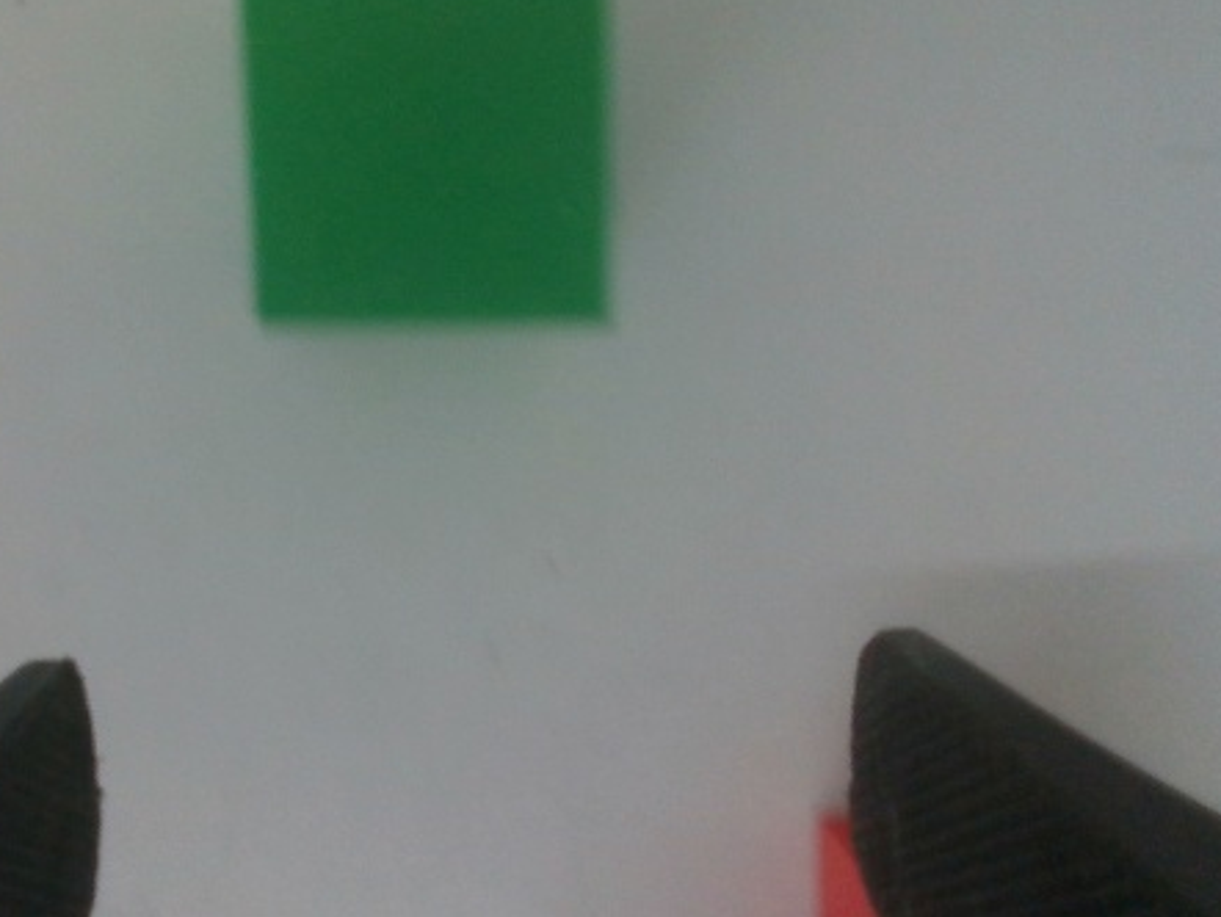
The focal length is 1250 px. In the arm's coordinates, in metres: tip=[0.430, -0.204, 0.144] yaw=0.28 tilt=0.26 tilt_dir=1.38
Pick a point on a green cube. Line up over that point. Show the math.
Green cube: pixel (424, 42)
Where the gripper would land: (395, 516)
Gap right in the image ≈ 0.005 m
Gap up in the image ≈ 0.080 m
Image right, in the arm's axes = (cos(yaw), sin(yaw)) = (cos(0.28), sin(0.28)) = (0.961, 0.276)
Image up, in the arm's axes = (-sin(yaw), cos(yaw)) = (-0.276, 0.961)
Move = gap right * image right + gap up * image up = 0.005 * (0.961, 0.276) + 0.080 * (-0.276, 0.961) = (-0.017, 0.078) m
Target = tip + move = (0.430, -0.204) + (-0.017, 0.078) = (0.413, -0.126) m
Length of the move = sqrt((-0.017)^2 + 0.078^2) = 0.080 m
Lined up before the move (within 0.02 m)? 0.080 >= 0.02, so no
